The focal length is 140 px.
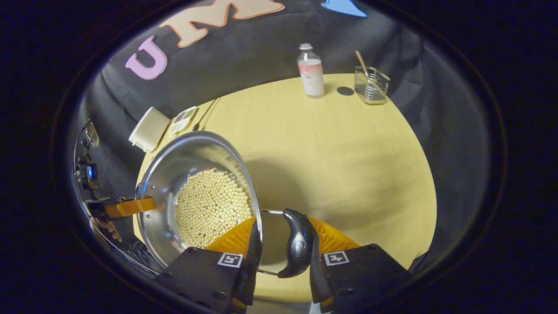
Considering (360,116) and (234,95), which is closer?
(360,116)

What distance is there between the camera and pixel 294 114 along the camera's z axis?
0.37 m

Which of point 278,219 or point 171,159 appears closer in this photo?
point 171,159

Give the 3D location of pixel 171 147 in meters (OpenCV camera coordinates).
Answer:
(-0.183, -0.025, 0.184)

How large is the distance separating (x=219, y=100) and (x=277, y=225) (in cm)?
59.8

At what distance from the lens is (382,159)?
0.25m

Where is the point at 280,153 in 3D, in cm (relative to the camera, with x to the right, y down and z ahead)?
(0.3, -1.8, 32.2)

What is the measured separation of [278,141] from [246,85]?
377 millimetres

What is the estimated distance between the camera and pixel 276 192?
0.913 ft

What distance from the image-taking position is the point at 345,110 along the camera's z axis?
0.34 meters

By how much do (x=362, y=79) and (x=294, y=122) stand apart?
0.26 meters

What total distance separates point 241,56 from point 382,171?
58.2cm

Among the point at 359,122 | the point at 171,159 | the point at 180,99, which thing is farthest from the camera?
the point at 180,99

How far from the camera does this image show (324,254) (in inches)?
2.54

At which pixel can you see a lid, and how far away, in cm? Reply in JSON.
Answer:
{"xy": [345, 90], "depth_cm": 37.6}

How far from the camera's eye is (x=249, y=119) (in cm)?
41.2

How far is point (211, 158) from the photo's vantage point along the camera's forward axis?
0.21 m

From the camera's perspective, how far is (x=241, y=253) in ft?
0.24
